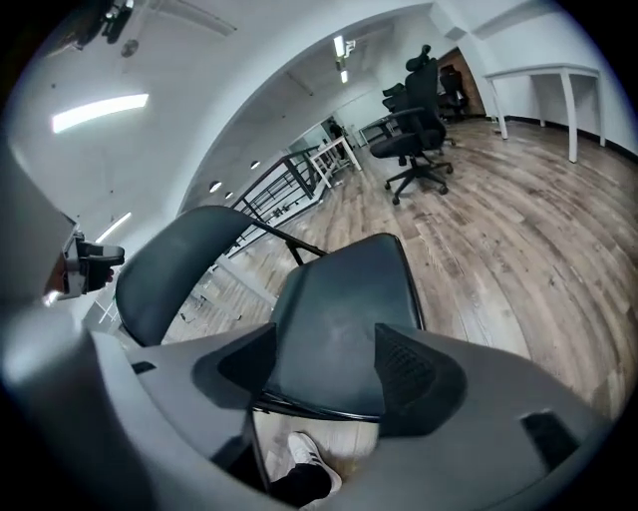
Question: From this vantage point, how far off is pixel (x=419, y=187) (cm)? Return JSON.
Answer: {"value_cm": 115}

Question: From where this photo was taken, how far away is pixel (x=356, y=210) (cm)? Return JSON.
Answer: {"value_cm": 153}

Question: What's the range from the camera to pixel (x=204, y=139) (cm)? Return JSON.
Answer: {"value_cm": 211}

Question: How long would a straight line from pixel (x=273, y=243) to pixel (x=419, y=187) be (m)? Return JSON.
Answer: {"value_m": 2.21}

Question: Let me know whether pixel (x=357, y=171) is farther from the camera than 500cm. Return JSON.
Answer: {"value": false}

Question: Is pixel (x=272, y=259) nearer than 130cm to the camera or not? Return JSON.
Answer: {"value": false}

